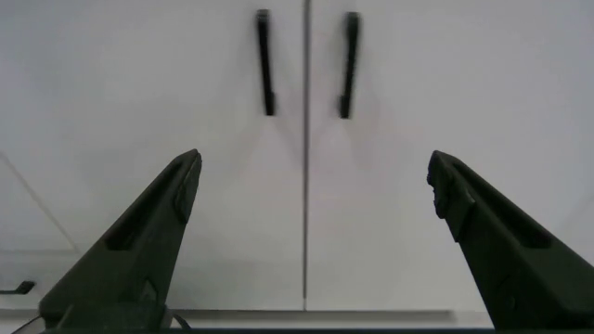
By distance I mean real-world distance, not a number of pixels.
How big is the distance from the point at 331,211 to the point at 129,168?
0.916 ft

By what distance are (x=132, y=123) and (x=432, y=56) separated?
33.4cm

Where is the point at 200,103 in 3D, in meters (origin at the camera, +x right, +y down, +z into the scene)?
(-0.104, -0.069, 0.335)

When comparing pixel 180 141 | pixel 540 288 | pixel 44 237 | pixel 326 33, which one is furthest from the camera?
pixel 44 237

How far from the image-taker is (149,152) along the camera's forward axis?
38.1 cm

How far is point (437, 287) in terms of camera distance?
0.537m

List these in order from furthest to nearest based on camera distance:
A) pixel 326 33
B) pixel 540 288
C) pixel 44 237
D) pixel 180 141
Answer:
pixel 44 237 > pixel 180 141 > pixel 326 33 > pixel 540 288

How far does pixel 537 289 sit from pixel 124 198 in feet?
1.575

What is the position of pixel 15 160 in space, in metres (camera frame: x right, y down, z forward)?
(-0.368, -0.008, 0.394)

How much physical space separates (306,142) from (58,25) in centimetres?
26.9

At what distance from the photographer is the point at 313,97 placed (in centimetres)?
31.6

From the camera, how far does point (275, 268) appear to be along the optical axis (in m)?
0.535

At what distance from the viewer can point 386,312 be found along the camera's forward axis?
0.601 metres

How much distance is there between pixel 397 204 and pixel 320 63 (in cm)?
22.4

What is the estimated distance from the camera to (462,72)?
292mm

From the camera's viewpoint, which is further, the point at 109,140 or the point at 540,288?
the point at 109,140

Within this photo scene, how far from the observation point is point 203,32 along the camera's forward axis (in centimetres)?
28.6

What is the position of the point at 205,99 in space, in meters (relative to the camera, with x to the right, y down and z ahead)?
(-0.098, -0.073, 0.331)

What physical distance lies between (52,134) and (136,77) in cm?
15.0

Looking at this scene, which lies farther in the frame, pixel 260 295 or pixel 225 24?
pixel 260 295

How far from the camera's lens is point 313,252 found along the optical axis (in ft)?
1.605

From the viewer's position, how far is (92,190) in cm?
43.0

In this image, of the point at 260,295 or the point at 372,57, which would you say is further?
the point at 260,295
